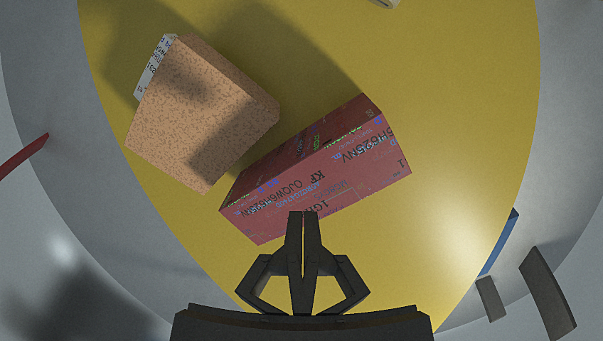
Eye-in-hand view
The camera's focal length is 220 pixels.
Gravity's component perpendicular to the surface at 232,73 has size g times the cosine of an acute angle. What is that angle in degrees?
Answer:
90 degrees
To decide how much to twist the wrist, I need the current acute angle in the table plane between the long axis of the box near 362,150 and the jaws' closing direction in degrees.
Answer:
36 degrees
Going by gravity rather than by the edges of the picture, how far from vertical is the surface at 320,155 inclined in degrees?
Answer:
90 degrees
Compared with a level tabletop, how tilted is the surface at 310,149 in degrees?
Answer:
90 degrees
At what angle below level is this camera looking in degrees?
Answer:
58 degrees
